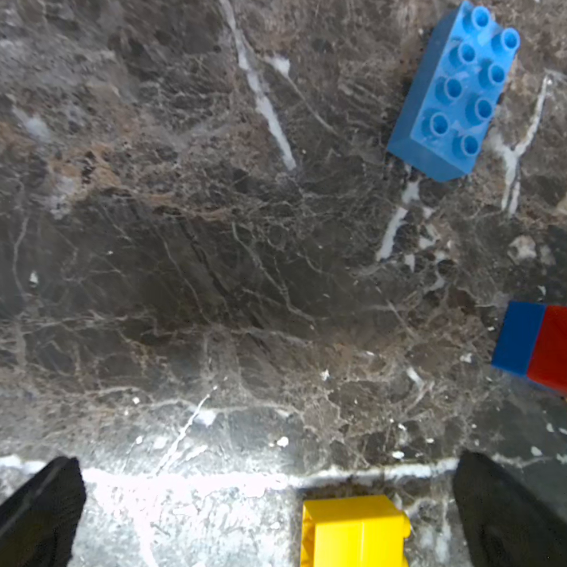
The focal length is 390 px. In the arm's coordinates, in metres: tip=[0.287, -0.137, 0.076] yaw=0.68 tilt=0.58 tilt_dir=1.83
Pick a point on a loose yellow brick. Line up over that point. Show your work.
Loose yellow brick: pixel (353, 550)
Spot straight below the gripper: (223, 394)
Offset right in the picture ≈ 0.049 m
Offset up in the picture ≈ -0.057 m
Picture right, in the arm's axes = (cos(yaw), sin(yaw)) = (cos(0.68), sin(0.68)) = (0.778, 0.629)
Picture up, in the arm's axes = (-sin(yaw), cos(yaw)) = (-0.629, 0.778)
Move = offset right × picture right + offset up × picture up = 0.049 × (0.778, 0.629) + (-0.057) × (-0.629, 0.778) = (0.074, -0.014) m
New position = tip + move = (0.287, -0.137) + (0.074, -0.014) = (0.361, -0.151) m
Distance to move = √(0.074² + (-0.014)²) = 0.075 m
Lined up before the move (within 0.02 m)? 0.075 ≥ 0.02, so no
